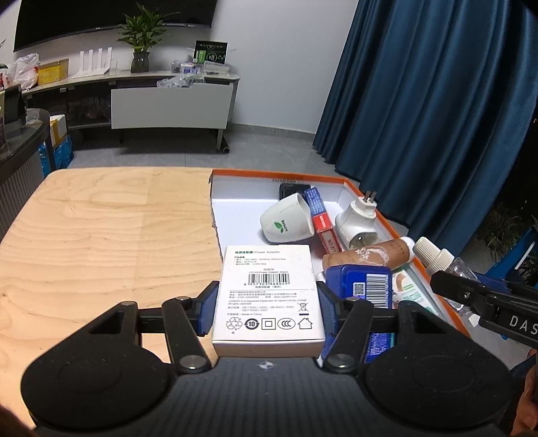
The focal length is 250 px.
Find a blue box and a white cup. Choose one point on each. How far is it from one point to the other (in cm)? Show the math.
Blue box: pixel (363, 286), depth ≈ 20.3 cm
White cup: pixel (287, 220), depth ≈ 29.1 cm
Difference in the image plane ≈ 8.4 cm
Depth difference = 29.1 - 20.3 = 8.8 cm
Total distance = sqrt(difference in the image plane^2 + depth difference^2) = sqrt(8.4^2 + 8.8^2) = 12.2 cm
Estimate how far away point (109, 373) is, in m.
0.046
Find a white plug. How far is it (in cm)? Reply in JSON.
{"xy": [358, 219], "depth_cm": 32.2}
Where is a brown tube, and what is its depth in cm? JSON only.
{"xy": [367, 257], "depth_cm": 25.5}
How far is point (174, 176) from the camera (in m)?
0.395
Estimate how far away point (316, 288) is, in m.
0.127
